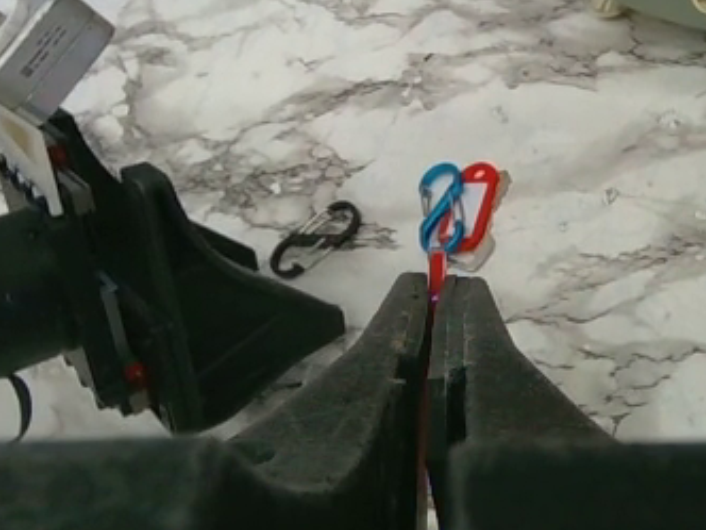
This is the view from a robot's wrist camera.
Is pixel column 137, row 194 nearer the camera than pixel column 611, row 514 is?
no
Length of the straight line joining pixel column 394, row 167 and pixel column 611, row 514 (cm)? Number only.
39.6
What margin of depth does pixel column 251, row 279 have over pixel column 494, row 345 (cm)? Number only.
22.2
What's the camera depth reading for pixel column 394, row 167 (cm)? Number only.
42.3
Estimate depth: pixel column 283, row 67. Report lengths in cm. Number only.
50.6
